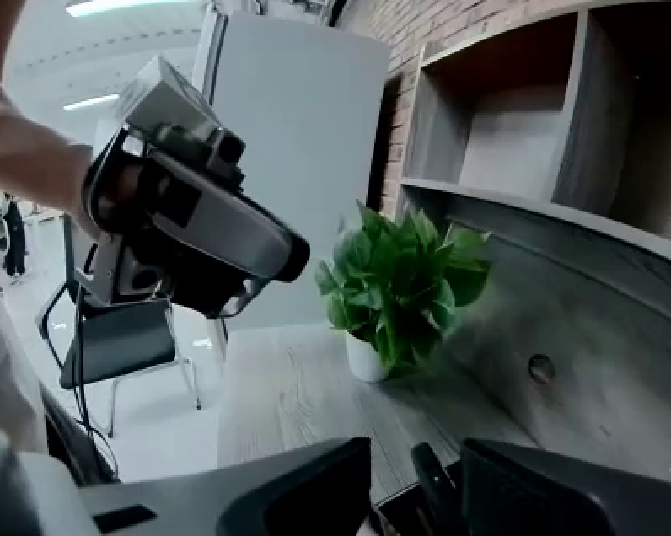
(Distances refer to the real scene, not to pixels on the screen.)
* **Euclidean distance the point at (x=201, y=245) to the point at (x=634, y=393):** 16.6 inches
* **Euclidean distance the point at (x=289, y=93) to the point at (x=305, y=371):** 29.6 inches
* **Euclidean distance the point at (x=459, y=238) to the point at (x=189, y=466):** 52.9 inches
